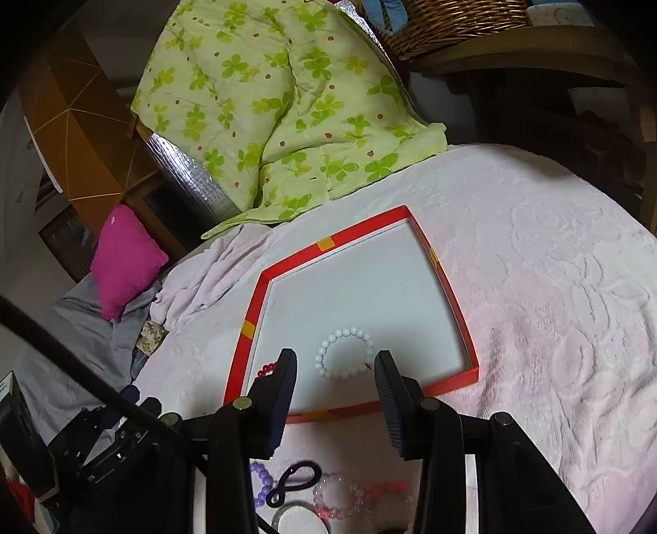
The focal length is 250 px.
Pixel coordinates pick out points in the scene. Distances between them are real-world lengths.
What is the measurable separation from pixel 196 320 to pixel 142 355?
0.977 feet

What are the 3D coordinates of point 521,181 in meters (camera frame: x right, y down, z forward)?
(0.302, -0.173, 0.292)

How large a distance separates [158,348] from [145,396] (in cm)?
18.3

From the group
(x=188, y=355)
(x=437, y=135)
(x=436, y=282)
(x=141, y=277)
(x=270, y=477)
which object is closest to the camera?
(x=270, y=477)

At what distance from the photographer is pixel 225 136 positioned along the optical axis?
0.713 m

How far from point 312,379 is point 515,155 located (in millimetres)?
529

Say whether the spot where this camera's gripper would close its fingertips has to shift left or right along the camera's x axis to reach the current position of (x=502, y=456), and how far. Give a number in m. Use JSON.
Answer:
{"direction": "right", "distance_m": 0.048}

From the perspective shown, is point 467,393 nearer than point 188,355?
Yes

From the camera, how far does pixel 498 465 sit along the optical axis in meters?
0.046

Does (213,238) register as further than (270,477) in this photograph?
Yes

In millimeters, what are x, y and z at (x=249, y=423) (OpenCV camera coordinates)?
(-28, 45, 73)

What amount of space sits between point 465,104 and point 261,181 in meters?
0.828

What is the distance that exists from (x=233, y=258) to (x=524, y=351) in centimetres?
58.7

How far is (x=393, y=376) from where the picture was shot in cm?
9.3

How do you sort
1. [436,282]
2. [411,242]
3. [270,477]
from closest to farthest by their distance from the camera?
[270,477]
[436,282]
[411,242]

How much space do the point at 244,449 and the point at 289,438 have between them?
18.9cm

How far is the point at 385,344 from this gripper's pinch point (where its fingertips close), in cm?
12.3

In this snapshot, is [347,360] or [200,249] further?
[200,249]

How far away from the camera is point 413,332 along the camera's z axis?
0.766ft

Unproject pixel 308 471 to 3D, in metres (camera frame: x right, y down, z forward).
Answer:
(-0.022, 0.165, 0.185)

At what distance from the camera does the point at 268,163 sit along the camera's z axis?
2.522 feet

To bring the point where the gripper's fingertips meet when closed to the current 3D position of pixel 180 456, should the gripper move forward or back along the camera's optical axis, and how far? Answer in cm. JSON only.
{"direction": "back", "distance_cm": 7.6}

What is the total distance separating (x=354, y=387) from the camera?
0.737ft

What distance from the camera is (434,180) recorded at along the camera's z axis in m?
0.421

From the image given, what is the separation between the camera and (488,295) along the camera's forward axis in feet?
0.728

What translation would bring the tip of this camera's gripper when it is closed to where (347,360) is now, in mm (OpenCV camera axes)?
(13, 35, 120)

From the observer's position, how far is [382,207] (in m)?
0.442
